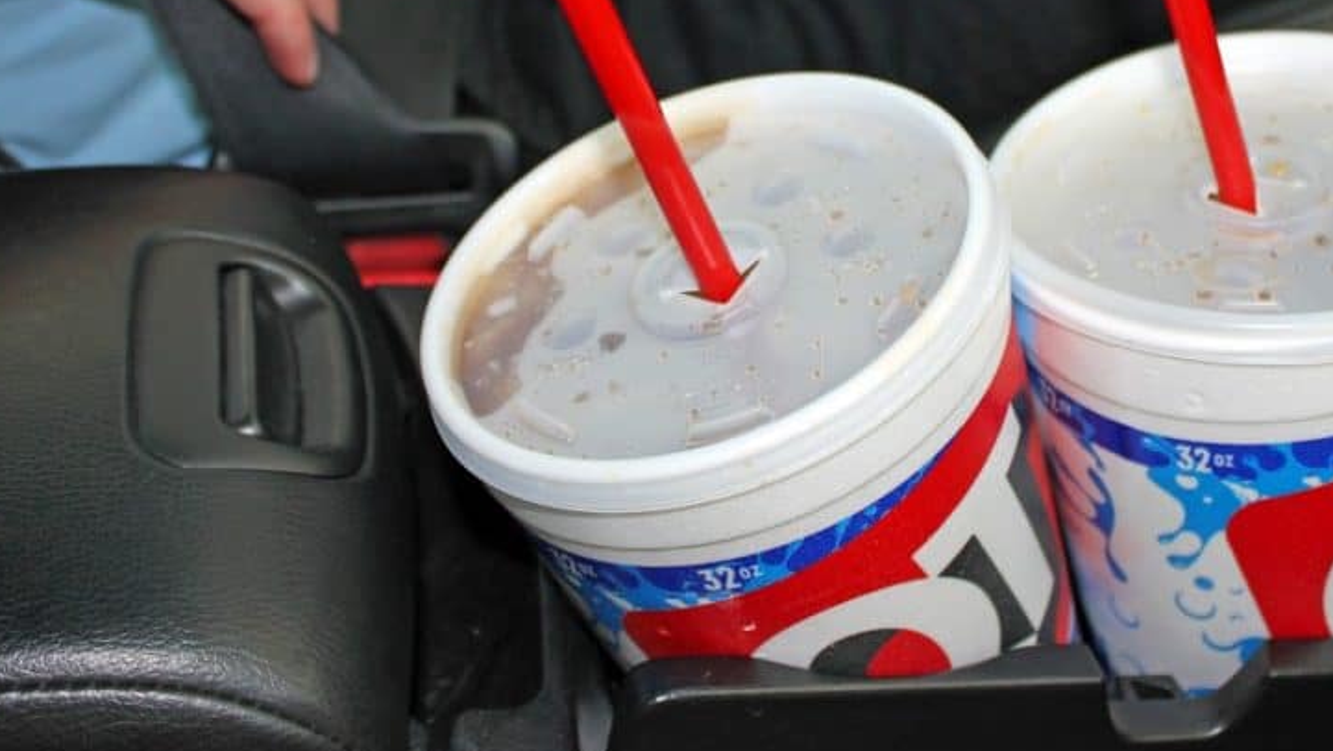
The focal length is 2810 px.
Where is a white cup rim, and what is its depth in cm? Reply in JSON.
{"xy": [766, 439], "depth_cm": 52.2}
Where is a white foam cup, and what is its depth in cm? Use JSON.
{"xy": [1272, 343], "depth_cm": 54.7}
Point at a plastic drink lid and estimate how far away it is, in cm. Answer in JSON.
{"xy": [1319, 176], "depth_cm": 60.3}
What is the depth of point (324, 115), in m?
0.742
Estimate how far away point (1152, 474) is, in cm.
58.1
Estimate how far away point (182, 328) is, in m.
0.596
